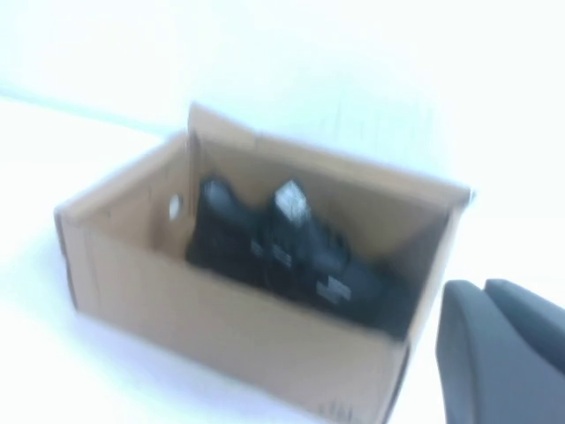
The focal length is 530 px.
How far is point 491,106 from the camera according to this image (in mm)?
644

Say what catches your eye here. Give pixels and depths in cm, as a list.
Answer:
- shoe (274, 247): 48.7 cm

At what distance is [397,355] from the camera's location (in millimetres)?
348

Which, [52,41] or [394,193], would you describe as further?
[52,41]

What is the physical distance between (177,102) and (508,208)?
506 millimetres

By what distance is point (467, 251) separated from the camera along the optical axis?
0.65 meters

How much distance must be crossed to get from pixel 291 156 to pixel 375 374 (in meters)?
0.29

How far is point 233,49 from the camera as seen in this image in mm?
735

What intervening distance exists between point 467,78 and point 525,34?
0.08 m

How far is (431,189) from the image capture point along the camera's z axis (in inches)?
21.28

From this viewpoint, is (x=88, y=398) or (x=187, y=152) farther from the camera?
(x=187, y=152)

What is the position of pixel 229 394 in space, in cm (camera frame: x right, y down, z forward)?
(-3.9, 15.2, 45.9)

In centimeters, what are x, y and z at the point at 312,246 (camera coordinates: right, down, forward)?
(3.3, 2.5, 47.4)

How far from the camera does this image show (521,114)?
0.64m

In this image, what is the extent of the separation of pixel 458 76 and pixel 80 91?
1.939ft

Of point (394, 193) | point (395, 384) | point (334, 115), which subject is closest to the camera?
point (395, 384)

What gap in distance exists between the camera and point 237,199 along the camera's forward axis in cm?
50.7

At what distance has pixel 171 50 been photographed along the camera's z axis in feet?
2.54
